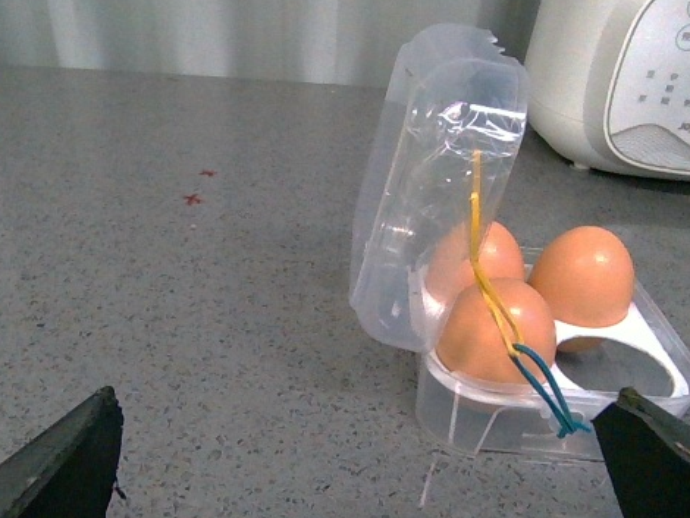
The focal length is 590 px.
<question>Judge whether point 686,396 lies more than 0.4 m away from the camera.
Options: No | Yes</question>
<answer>No</answer>
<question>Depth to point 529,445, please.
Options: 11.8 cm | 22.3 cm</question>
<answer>22.3 cm</answer>
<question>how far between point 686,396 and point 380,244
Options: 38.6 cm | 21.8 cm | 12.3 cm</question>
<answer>12.3 cm</answer>
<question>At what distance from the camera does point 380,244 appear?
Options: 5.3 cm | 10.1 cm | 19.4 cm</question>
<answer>19.4 cm</answer>
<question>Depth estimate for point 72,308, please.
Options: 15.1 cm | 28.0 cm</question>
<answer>28.0 cm</answer>
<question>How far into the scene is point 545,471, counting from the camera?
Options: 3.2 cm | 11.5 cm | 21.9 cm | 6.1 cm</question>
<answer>21.9 cm</answer>
